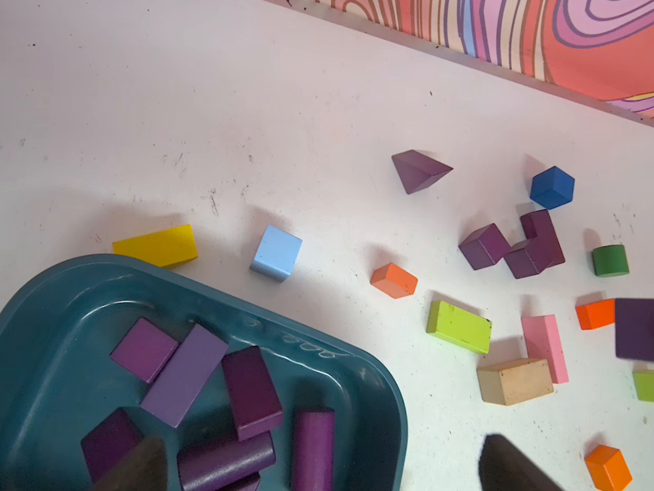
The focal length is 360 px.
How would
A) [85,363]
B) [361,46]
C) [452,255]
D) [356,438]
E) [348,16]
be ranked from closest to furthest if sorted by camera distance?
[85,363]
[356,438]
[452,255]
[361,46]
[348,16]

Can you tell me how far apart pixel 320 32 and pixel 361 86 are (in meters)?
0.067

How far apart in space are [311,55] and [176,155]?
0.560 ft

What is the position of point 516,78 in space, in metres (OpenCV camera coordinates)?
(0.251, -0.206, 0.480)

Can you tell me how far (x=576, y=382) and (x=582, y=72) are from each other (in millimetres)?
391

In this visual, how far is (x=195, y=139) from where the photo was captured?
30.2 cm

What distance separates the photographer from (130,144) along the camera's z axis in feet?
0.928

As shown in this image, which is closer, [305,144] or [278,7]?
[305,144]

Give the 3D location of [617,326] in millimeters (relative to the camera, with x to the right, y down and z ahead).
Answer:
(153, 40, 188)

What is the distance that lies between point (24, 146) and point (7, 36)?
0.086m

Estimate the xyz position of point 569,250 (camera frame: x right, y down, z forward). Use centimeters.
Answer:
(28.5, 0.6, 42.2)

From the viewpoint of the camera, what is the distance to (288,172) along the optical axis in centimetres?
32.4

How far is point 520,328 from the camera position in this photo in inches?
14.59

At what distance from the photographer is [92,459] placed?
214mm

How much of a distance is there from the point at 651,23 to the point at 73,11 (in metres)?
0.616

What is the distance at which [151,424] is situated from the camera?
239mm

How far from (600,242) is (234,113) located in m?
0.452

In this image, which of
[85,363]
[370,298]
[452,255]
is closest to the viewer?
[85,363]

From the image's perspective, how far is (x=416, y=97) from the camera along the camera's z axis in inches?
15.73

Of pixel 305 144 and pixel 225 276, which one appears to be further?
pixel 305 144

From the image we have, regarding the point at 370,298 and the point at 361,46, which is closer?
the point at 370,298

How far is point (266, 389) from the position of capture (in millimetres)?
240

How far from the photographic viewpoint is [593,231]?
1.457 feet
